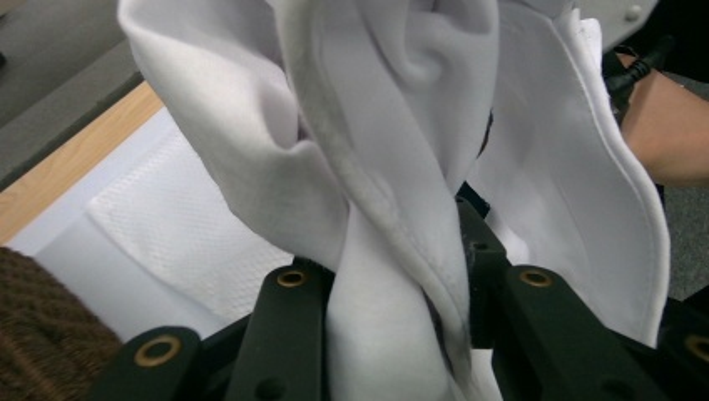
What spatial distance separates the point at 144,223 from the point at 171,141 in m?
0.100

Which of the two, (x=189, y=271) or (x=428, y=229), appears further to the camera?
(x=189, y=271)

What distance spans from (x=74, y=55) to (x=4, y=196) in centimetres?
135.7

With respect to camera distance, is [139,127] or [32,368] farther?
[139,127]

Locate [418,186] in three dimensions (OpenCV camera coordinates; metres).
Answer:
(0.013, -0.003, 0.075)

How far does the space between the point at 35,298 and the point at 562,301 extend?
1.103 ft

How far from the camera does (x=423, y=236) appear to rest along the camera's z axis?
0.242 feet

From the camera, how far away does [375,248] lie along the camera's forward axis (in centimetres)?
7.4

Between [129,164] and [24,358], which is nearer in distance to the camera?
[24,358]

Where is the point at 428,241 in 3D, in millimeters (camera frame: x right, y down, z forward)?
(15, 8, 74)

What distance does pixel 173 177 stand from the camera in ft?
1.238

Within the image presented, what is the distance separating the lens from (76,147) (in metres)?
0.424

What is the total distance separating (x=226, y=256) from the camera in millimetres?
333

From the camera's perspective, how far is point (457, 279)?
0.247 feet

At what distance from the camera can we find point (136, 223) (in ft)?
1.161

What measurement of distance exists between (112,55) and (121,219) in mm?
1379

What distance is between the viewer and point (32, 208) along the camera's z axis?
1.239 feet

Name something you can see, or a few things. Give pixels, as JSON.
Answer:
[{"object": "white cloth", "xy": [380, 276]}]
